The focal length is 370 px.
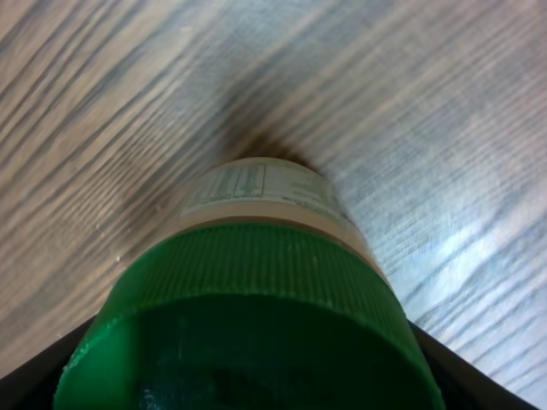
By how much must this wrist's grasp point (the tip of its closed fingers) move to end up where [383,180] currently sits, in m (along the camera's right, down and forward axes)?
(0.045, -0.043, 0.038)

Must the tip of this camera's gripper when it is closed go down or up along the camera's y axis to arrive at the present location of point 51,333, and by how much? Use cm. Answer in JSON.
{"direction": "down", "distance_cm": 2.2}

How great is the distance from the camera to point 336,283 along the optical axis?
6.2 centimetres

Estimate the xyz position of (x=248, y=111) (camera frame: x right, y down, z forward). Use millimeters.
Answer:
(-8, -32, 124)

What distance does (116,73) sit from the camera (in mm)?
120

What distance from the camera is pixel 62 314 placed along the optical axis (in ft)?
0.495

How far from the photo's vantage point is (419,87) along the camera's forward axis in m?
0.122

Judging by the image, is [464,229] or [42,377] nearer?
[42,377]

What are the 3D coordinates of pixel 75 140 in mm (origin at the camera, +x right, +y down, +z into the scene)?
(-70, -23, 127)

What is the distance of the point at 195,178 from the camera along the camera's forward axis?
132mm

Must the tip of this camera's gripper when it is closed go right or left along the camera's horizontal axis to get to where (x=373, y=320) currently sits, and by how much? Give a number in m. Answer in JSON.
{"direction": "right", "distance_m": 0.023}

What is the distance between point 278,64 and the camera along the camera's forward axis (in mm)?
120

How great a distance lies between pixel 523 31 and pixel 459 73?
0.021 metres

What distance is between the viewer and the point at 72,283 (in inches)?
5.74

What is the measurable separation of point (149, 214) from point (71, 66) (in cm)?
5.7

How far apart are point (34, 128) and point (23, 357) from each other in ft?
0.345

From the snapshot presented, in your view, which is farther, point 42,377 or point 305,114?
point 305,114

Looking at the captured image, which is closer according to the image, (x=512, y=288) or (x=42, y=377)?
(x=42, y=377)

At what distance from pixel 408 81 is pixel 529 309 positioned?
10.2cm

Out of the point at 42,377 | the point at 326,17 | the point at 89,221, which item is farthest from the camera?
the point at 89,221

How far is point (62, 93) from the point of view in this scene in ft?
0.400

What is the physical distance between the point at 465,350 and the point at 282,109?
123 millimetres

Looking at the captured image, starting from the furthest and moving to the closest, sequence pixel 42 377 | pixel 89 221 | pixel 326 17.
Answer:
pixel 89 221
pixel 326 17
pixel 42 377

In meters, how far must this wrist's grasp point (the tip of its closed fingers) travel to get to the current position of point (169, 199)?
0.062

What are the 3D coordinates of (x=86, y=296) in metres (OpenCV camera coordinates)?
(-0.078, 0.038, 0.148)

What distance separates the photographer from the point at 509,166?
131mm

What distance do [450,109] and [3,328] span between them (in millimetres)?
198
